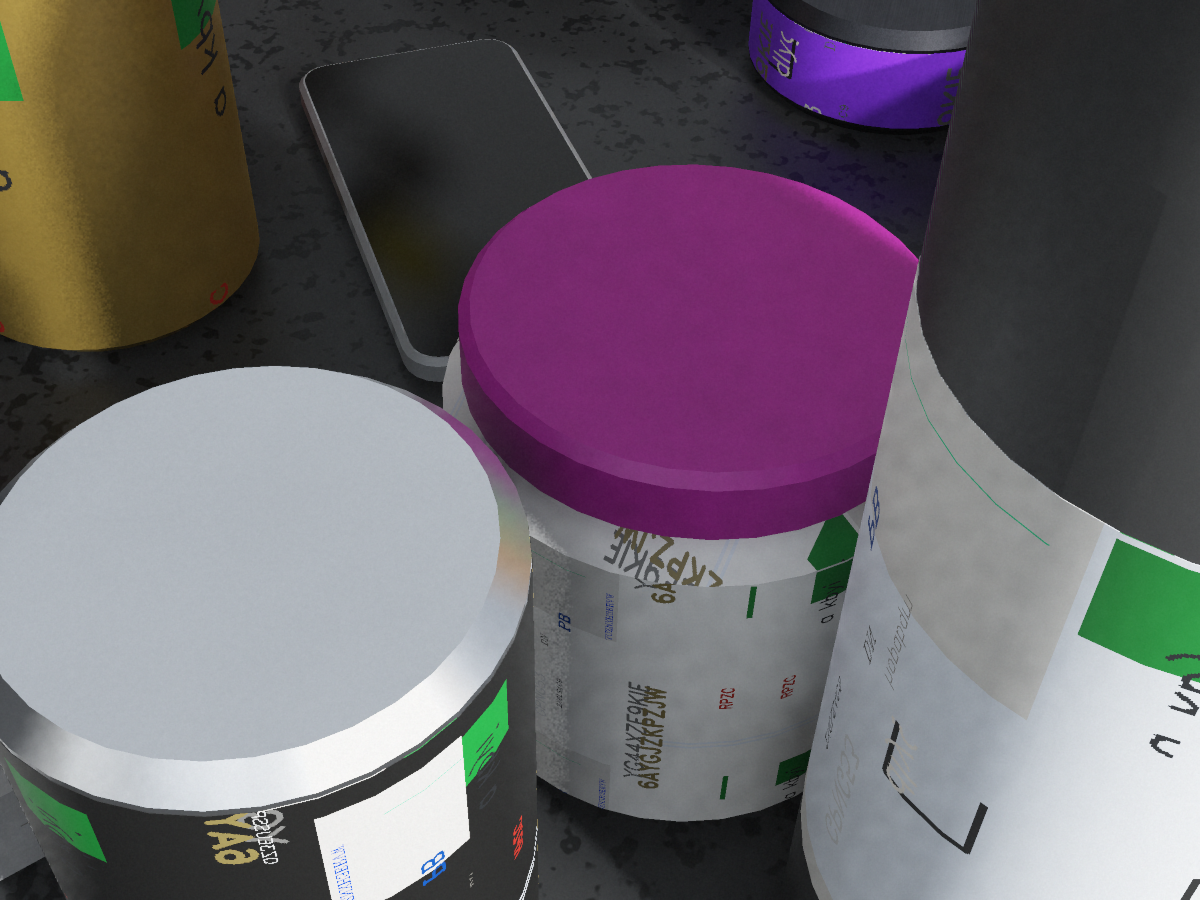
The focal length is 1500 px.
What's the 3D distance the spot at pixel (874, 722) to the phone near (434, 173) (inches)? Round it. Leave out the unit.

10

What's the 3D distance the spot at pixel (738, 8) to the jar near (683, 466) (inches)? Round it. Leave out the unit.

13

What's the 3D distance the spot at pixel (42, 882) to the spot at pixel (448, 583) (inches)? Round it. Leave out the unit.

5

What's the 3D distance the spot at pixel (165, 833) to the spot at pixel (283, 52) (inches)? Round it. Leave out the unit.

14

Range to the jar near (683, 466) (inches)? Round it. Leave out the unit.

9

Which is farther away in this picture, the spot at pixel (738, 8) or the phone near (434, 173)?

spot at pixel (738, 8)

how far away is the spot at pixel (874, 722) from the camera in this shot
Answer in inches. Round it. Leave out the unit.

8

